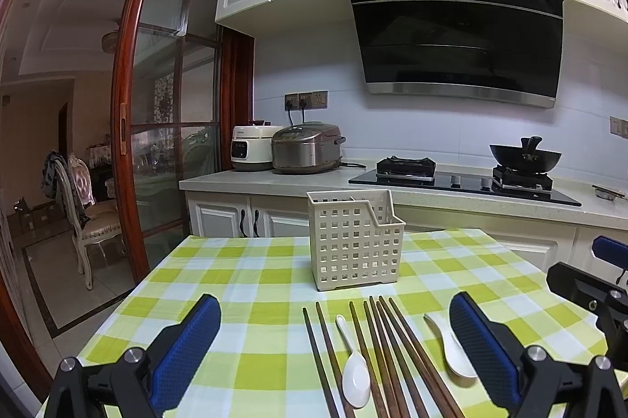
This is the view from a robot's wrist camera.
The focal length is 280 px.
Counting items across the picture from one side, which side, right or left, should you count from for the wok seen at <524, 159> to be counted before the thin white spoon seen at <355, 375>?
right
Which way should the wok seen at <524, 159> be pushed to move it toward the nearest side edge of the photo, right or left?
right
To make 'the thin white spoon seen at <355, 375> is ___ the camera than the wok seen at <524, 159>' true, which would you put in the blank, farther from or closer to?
closer to
